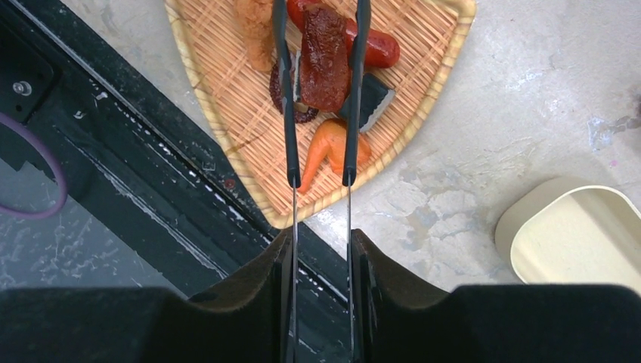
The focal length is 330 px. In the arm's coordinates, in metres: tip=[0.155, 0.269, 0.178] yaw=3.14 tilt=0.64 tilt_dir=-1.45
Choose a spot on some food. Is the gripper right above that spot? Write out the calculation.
Food: pixel (328, 140)
Spot straight below the gripper: (338, 188)
Offset right in the image ~ -0.008 m
Offset up in the image ~ 0.042 m
Image right, in the arm's axes = (cos(yaw), sin(yaw)) = (cos(3.14), sin(3.14)) = (-1.000, 0.002)
Image up, in the arm's axes = (-sin(yaw), cos(yaw)) = (-0.002, -1.000)
Move = offset right * image right + offset up * image up = -0.008 * (-1.000, 0.002) + 0.042 * (-0.002, -1.000) = (0.008, -0.042) m
Target = tip + move = (0.155, 0.269) + (0.008, -0.042) = (0.163, 0.227) m
Distance to move = sqrt(0.008**2 + (-0.042)**2) = 0.043 m
Lined up (within 0.02 m)? 0.043 >= 0.02, so no
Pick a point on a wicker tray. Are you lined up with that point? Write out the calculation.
Wicker tray: pixel (428, 24)
Spot straight below the gripper: (338, 188)
Offset right in the image ~ 0.068 m
Offset up in the image ~ 0.130 m
Image right, in the arm's axes = (cos(yaw), sin(yaw)) = (cos(3.14), sin(3.14)) = (-1.000, 0.002)
Image up, in the arm's axes = (-sin(yaw), cos(yaw)) = (-0.002, -1.000)
Move = offset right * image right + offset up * image up = 0.068 * (-1.000, 0.002) + 0.130 * (-0.002, -1.000) = (-0.068, -0.130) m
Target = tip + move = (0.155, 0.269) + (-0.068, -0.130) = (0.087, 0.139) m
Distance to move = sqrt((-0.068)**2 + (-0.130)**2) = 0.147 m
Lined up (within 0.02 m)? 0.147 >= 0.02, so no
